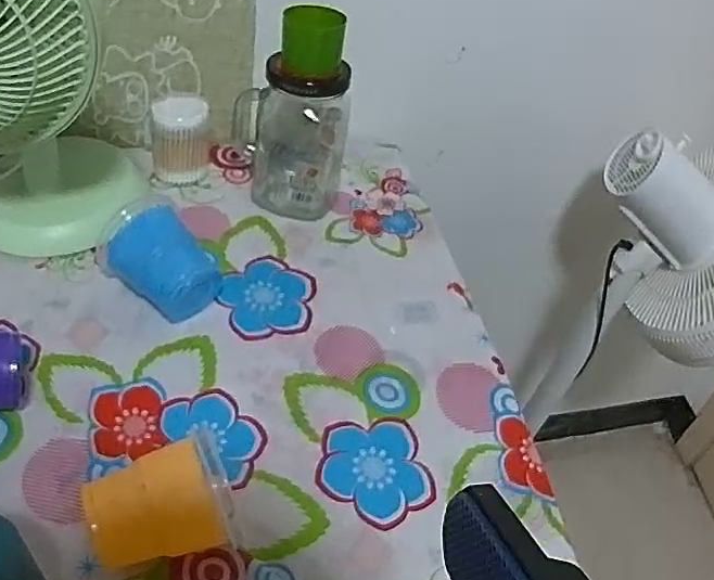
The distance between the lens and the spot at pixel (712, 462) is 1325mm.
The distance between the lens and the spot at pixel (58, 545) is 350mm.
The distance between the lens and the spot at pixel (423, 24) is 663mm.
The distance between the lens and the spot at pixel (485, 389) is 503mm.
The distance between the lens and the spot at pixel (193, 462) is 337mm.
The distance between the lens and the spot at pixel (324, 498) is 412mm.
